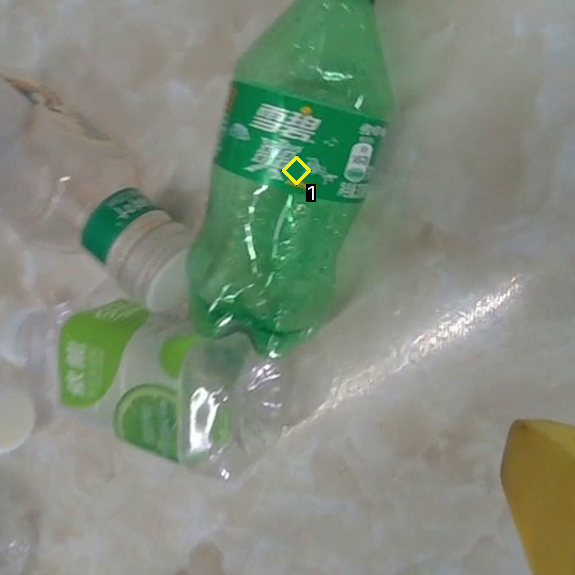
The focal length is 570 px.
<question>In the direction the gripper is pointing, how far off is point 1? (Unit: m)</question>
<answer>0.115</answer>
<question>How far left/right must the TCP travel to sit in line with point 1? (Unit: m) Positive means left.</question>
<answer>-0.017</answer>
